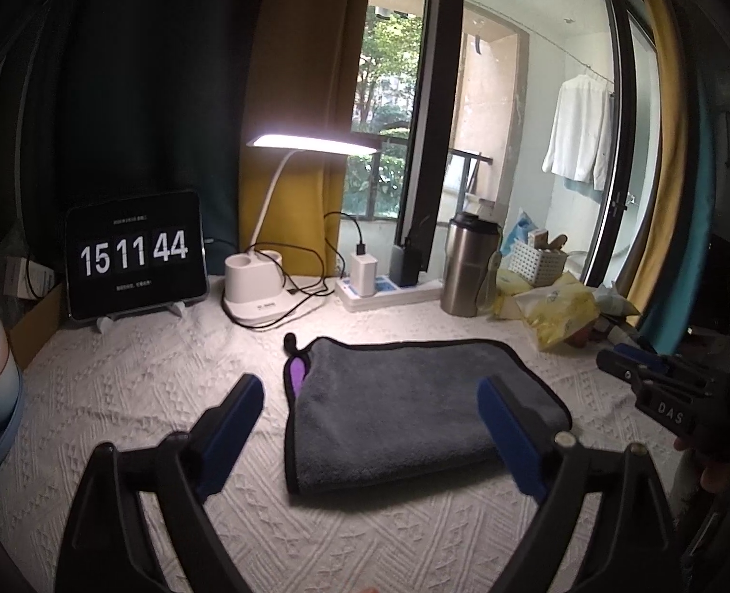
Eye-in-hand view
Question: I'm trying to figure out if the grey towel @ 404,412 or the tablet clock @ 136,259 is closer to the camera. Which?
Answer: grey towel

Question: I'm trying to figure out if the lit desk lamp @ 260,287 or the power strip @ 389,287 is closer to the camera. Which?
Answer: lit desk lamp

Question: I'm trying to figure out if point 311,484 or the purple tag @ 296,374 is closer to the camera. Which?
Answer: point 311,484

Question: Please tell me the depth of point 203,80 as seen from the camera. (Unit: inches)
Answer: 11.7

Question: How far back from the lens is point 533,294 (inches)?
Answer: 15.7

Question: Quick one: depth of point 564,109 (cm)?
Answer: 129.7

